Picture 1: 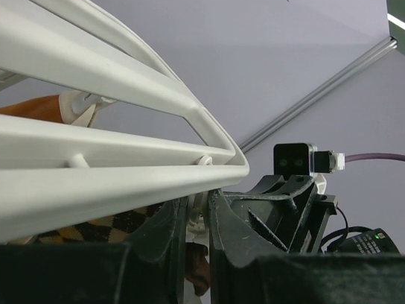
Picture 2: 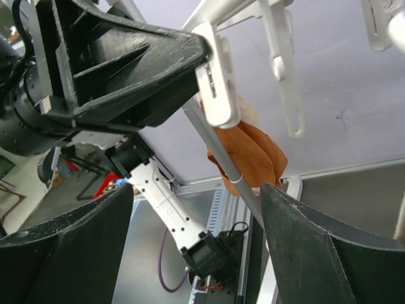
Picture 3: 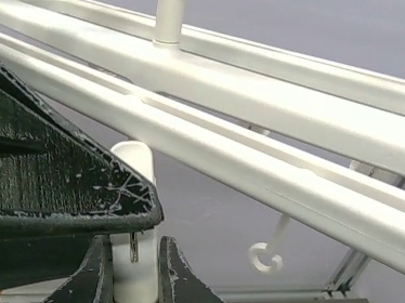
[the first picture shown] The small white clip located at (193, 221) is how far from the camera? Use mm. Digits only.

145

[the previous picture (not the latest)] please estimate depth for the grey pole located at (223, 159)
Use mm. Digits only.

387

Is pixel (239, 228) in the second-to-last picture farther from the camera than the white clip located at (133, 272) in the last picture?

Yep

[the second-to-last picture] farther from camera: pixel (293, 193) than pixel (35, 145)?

Yep

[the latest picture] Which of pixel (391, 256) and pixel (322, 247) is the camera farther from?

pixel (322, 247)

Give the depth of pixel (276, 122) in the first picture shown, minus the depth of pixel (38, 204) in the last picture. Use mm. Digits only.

922

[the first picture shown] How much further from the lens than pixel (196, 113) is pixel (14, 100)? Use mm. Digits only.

477

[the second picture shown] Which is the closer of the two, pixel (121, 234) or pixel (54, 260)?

pixel (54, 260)

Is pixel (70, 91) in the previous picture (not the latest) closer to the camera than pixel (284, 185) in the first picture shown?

Yep

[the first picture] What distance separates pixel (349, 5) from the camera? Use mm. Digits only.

764

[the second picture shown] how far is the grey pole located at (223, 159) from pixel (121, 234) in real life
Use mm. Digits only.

275

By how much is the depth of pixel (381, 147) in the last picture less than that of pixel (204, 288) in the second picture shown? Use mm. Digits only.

431

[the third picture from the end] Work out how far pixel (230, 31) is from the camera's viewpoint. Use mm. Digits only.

701

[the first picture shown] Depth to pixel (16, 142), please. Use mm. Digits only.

70

